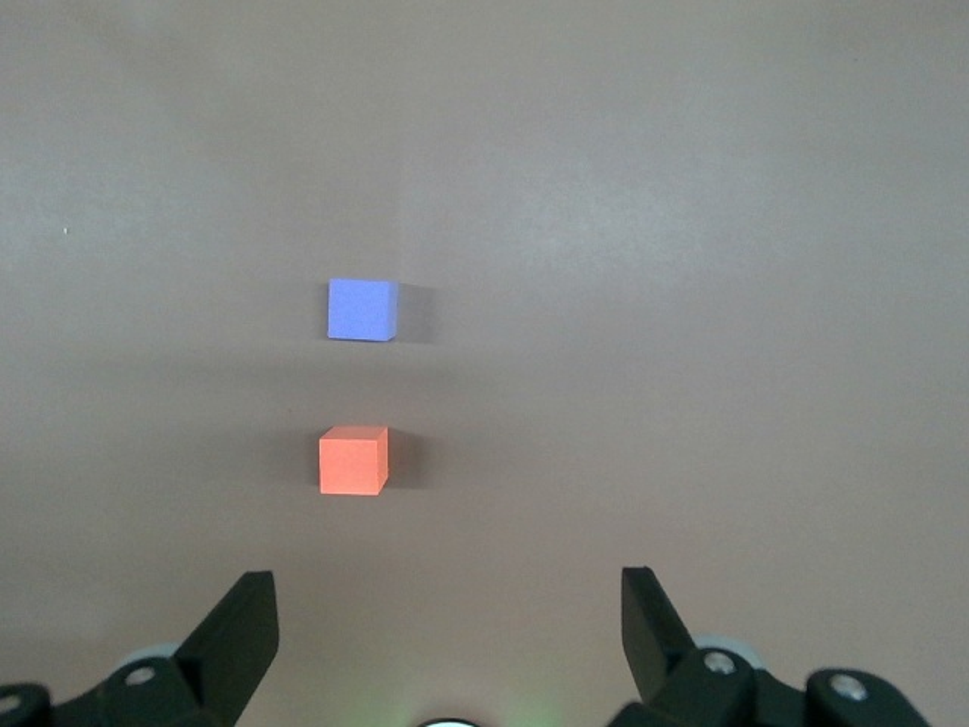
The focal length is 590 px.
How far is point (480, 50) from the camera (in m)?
0.611
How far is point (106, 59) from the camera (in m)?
0.623
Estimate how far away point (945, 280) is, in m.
0.634
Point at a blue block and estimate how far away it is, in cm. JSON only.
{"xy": [361, 303], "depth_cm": 59.7}
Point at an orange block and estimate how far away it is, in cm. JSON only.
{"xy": [352, 450], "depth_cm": 62.1}
